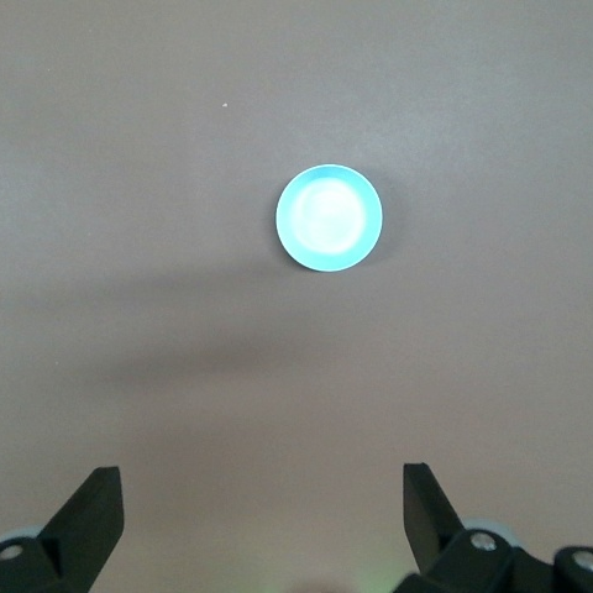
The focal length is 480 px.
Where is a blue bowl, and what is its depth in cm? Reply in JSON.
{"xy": [329, 216], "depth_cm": 58.4}
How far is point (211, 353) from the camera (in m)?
0.619
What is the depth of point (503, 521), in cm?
65.8
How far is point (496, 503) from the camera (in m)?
0.653
